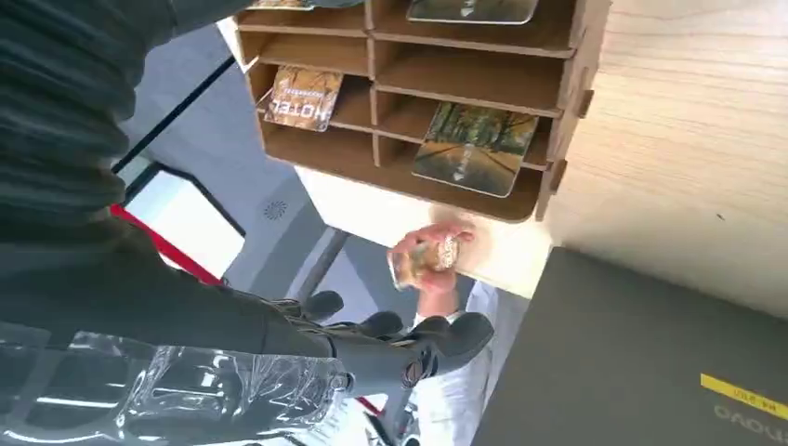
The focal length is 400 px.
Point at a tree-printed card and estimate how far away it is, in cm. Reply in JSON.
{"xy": [474, 146], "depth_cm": 19.9}
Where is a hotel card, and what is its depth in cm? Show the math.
Location: (302, 96)
Edge pixels: (297, 127), (309, 70)
Apparent size = √((309 − 297)² + (127 − 70)²) = 58 px
Real size ≈ 3.7 cm
Depth = focal length × real size / apparent size = 400 × 3.7 / 58 = 25.5 cm
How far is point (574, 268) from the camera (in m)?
0.421
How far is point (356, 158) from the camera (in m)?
0.251
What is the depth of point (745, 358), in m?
0.341
